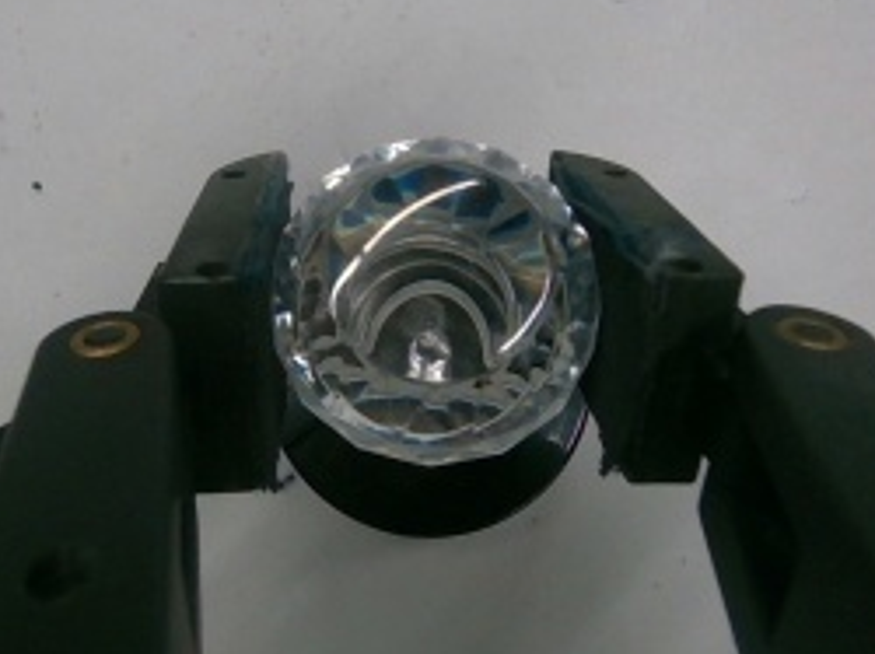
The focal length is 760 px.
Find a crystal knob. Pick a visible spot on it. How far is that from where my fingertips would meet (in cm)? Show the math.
Where the fingertips would meet: pixel (412, 233), depth ~ 10.8 cm
Crystal knob: pixel (435, 292), depth ~ 9.5 cm
Ahead = object depth - fingertip depth = 9.5 - 10.8 = -1.3 cm
Right of the fingertips ~ 0.2 cm
Down from the fingertips ~ 0.8 cm
Total distance = sqrt(ahead**2 + right**2 + down**2) = sqrt((-1.3)**2 + 0.2**2 + 0.8**2) = 1.5 cm
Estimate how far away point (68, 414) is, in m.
0.066
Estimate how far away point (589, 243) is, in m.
0.095
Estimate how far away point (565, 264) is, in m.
0.093
